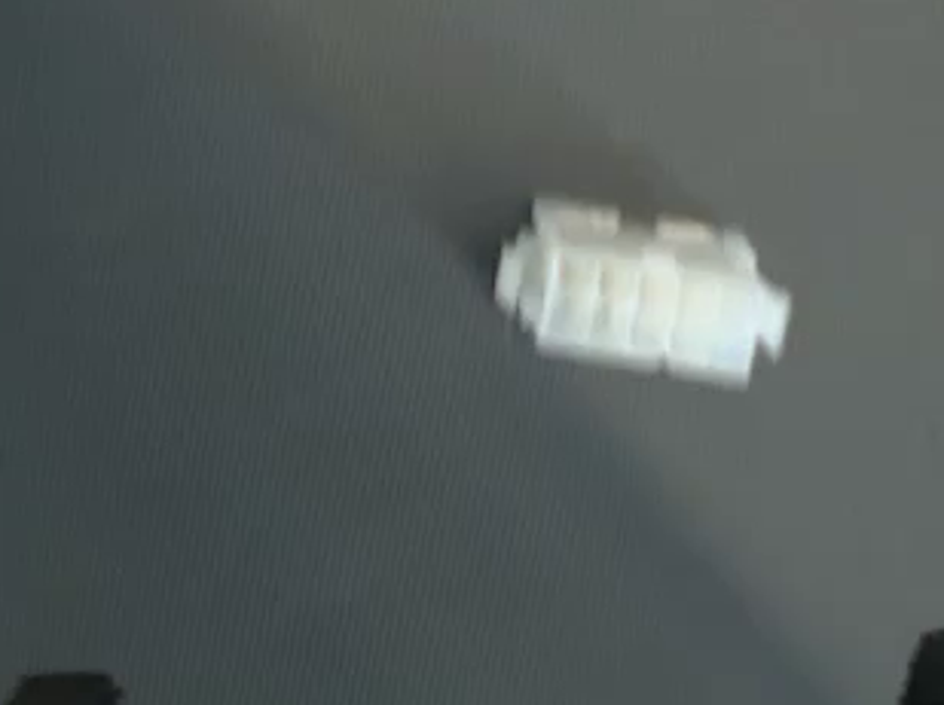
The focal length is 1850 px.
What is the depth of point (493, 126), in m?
0.21
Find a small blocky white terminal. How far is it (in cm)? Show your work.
Pixel: (673, 297)
Opposite edges: (498, 266), (787, 317)
Size in the image = √((787 - 498)² + (317 - 266)²) = 293 px
Actual size ≈ 3.1 cm
Distance = focal length · actual size / size in the image = 1850 · 3.1 / 293 = 19.6 cm
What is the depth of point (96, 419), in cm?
21.9
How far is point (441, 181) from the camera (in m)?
0.21
